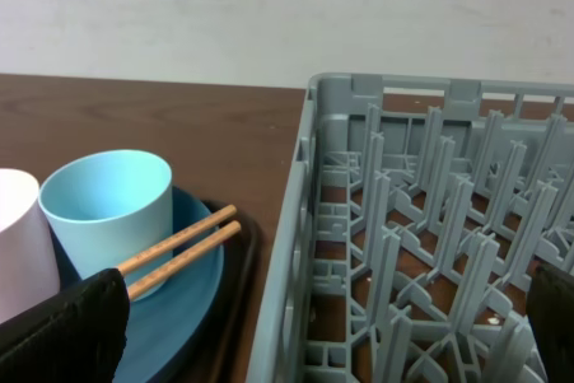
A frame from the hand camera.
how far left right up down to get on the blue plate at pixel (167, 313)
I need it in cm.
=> 10.2 left, 14.1 down
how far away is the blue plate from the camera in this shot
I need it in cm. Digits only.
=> 27.5
